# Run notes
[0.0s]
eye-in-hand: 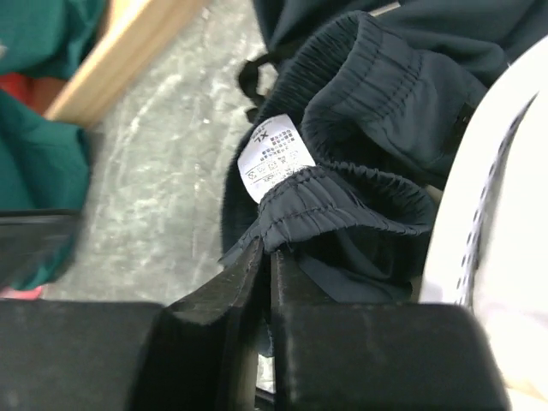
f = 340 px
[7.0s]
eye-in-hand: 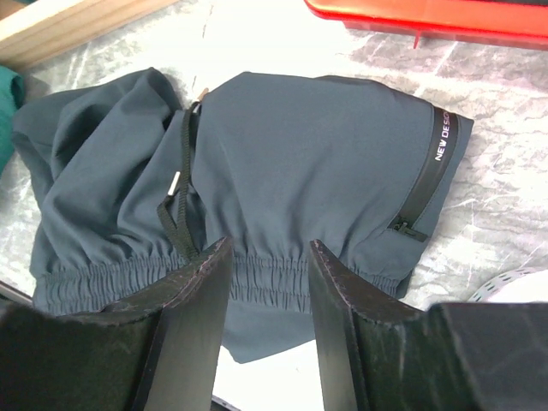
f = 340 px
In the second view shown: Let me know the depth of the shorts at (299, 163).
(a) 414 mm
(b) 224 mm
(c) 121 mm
b

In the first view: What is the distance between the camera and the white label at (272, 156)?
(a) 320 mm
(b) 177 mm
b

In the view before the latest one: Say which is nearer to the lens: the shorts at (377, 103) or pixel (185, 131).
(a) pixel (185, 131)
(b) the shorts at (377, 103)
b

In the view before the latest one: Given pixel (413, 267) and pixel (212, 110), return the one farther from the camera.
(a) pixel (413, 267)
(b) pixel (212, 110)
b

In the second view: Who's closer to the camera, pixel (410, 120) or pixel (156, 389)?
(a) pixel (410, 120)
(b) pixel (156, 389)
b

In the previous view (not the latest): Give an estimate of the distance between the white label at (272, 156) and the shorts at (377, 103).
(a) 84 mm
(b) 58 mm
b

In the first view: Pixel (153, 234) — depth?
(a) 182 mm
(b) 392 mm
b

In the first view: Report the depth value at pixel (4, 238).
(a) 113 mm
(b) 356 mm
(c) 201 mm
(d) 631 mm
c

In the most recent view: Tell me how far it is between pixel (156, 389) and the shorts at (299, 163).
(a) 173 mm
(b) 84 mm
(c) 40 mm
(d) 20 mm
a

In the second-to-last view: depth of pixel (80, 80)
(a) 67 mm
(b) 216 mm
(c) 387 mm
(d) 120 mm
c

